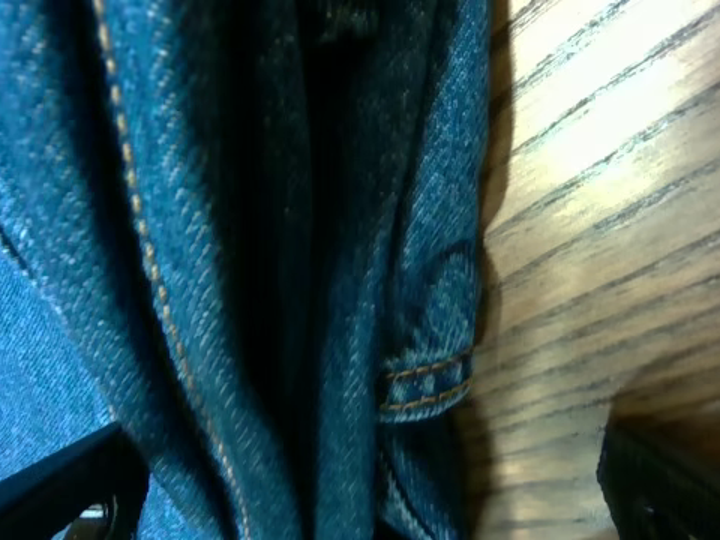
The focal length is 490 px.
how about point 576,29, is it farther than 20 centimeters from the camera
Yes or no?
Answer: No.
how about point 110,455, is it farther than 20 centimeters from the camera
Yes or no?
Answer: No.
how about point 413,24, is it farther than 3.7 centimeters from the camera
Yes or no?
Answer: Yes.
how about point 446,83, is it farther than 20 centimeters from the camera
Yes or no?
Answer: No.
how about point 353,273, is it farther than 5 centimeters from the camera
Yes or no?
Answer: Yes.
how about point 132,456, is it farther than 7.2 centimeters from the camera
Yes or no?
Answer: Yes.
